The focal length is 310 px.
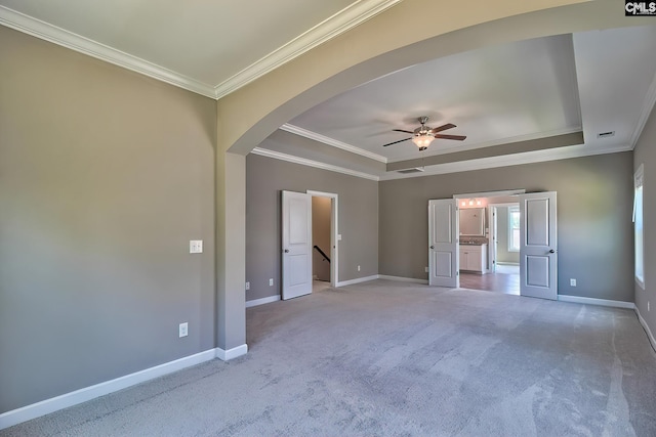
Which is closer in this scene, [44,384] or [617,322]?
[44,384]

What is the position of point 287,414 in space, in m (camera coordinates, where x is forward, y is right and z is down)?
(2.18, -0.28, 1.37)

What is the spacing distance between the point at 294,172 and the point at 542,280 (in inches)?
195

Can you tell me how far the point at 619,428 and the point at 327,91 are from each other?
3.04 metres

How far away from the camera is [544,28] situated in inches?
62.2

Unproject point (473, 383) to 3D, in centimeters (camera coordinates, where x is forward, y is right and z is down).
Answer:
(262, 121, 138)

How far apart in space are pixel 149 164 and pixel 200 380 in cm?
191

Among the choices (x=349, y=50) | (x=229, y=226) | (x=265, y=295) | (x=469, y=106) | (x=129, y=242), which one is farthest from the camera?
(x=265, y=295)

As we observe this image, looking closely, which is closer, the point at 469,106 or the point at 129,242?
the point at 129,242

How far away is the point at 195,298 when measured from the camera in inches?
118

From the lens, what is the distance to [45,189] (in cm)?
223

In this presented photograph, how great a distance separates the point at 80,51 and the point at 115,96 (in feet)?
1.18

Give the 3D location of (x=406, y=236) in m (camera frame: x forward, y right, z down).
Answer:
(7.64, 1.92, 0.45)

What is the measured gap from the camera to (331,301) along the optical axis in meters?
5.50

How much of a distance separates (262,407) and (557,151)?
600 centimetres

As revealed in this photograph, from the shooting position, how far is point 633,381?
104 inches

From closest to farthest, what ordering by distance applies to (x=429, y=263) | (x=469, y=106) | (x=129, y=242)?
(x=129, y=242) → (x=469, y=106) → (x=429, y=263)

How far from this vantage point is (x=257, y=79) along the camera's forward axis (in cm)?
280

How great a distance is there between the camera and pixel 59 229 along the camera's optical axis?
7.50ft

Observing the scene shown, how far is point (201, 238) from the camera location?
9.96 ft

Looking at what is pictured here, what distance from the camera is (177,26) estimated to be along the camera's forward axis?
2188mm

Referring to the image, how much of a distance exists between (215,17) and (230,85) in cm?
90

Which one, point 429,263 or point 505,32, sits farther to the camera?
point 429,263
